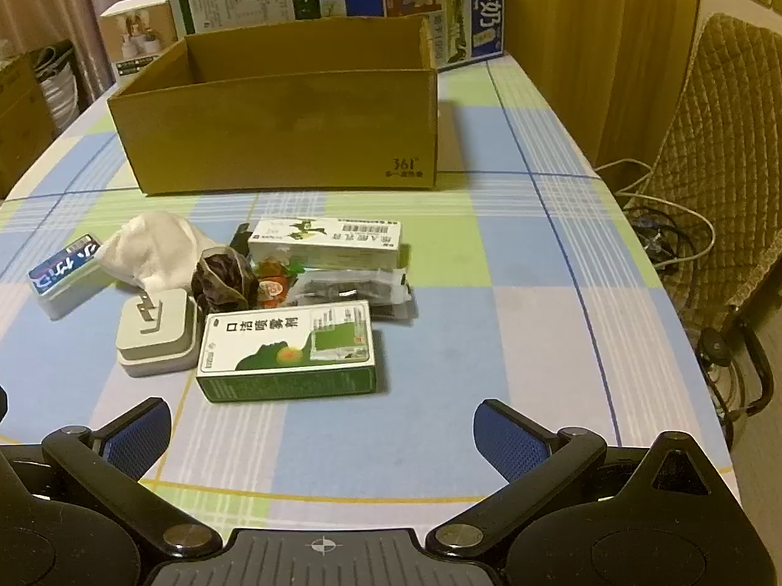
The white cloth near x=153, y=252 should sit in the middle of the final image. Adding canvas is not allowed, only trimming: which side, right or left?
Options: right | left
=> right
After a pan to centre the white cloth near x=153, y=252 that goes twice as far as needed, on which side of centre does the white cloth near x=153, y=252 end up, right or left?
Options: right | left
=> right
